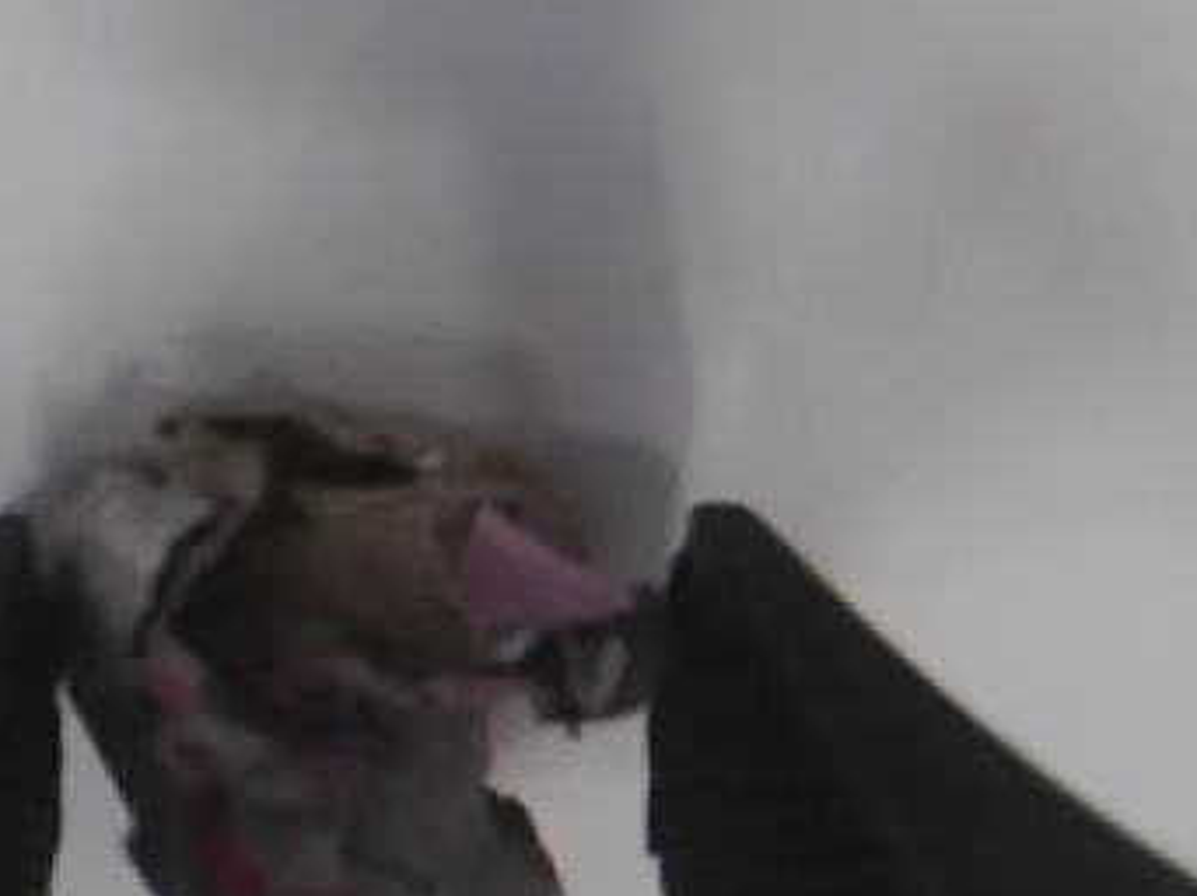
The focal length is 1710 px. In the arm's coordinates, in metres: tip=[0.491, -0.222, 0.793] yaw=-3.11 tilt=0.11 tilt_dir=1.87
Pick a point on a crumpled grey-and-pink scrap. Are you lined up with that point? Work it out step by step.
Crumpled grey-and-pink scrap: pixel (355, 778)
Where the gripper would land: (347, 558)
Offset right in the picture ≈ -0.001 m
Offset up in the picture ≈ 0.002 m
Picture right, in the arm's axes = (cos(yaw), sin(yaw)) = (cos(-3.11), sin(-3.11)) = (-1.000, -0.032)
Picture up, in the arm's axes = (-sin(yaw), cos(yaw)) = (0.032, -1.000)
Move = offset right × picture right + offset up × picture up = -0.001 × (-1.000, -0.032) + 0.002 × (0.032, -1.000) = (0.001, -0.002) m
Target = tip + move = (0.491, -0.222) + (0.001, -0.002) = (0.492, -0.224) m
Distance to move = √(0.001² + (-0.002)²) = 0.002 m
Lined up (within 0.02 m)? 0.002 < 0.02, so yes
